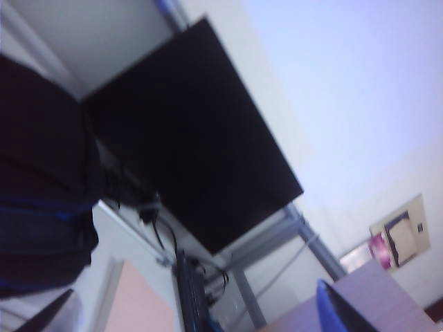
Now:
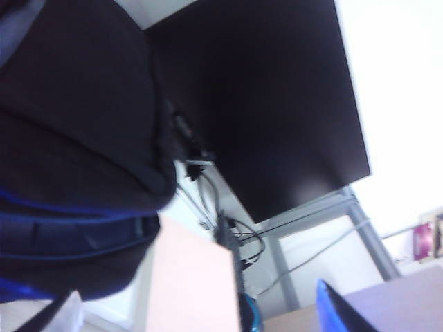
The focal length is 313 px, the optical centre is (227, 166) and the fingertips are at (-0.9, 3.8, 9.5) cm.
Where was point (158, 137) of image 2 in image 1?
[86, 166]
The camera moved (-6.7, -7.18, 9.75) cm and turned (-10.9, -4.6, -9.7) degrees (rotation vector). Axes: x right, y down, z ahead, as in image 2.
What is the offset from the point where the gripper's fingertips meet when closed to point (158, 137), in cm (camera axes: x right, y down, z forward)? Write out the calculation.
Match in image 1: (86, 166)
Lens distortion: small
Corrected for the turn = (86, 166) rotated by (10.9, 4.6, 9.7) degrees = (119, 85)
Disparity in y = 85 − 137 = -52 px
Pixels from centre = 85 − 166 = -81 px
Depth = (focal length × move down − pixels from centre × move ahead) / disparity = (313 × (-7.18) − (-81) × 9.75) / (-52) = (-2247.34 − (-789.75)) / (-52) = -1457.59 / (-52) = 28.0 cm
Right of the camera = (x − centre x) × depth / focal length = (158 − 227) × 28.0 / 313 = -6.2 cm
Down from the camera = (y − centre y) × depth / focal length = (137 − 166) × 28.0 / 313 = -2.6 cm
Offset = (right, down, depth) − fingertips = (-6.2, -2.6, 28.0) − (-0.9, 3.8, 9.5) = (-5.3, -6.4, 18.5) cm
Between the fingers? no
